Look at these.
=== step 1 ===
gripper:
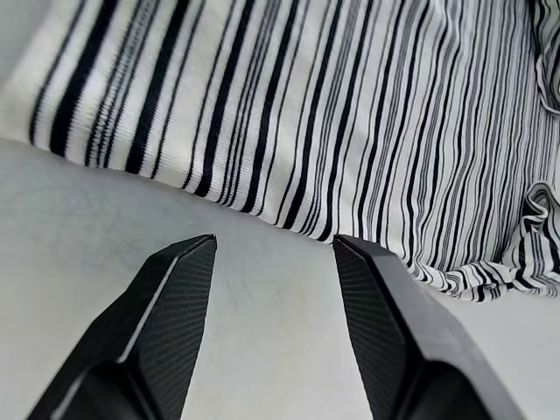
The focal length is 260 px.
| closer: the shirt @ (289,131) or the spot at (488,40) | the shirt @ (289,131) |
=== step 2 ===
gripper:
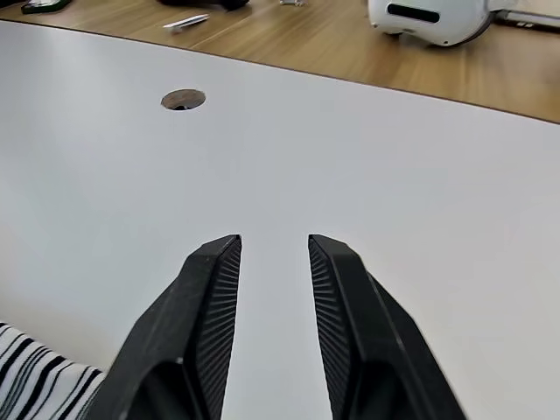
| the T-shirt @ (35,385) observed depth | 133 mm |
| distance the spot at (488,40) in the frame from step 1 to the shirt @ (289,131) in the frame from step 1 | 217 mm |
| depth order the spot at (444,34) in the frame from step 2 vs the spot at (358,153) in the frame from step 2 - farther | the spot at (444,34) in the frame from step 2 |
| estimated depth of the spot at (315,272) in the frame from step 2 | 85 mm |
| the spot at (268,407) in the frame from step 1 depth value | 140 mm |
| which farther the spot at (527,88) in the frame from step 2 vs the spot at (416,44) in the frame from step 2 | the spot at (416,44) in the frame from step 2 |
